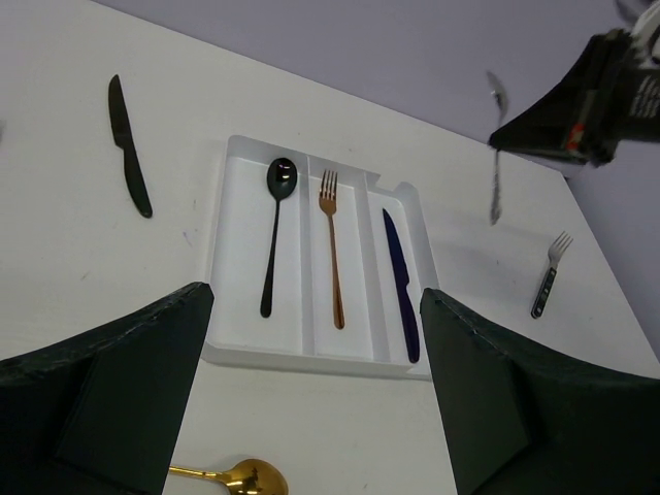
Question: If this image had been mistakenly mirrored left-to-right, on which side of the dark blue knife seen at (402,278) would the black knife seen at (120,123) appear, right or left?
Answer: right

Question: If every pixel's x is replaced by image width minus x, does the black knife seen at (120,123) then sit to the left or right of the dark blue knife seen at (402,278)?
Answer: right

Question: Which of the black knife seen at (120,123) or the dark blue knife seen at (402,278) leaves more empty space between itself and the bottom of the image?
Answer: the black knife

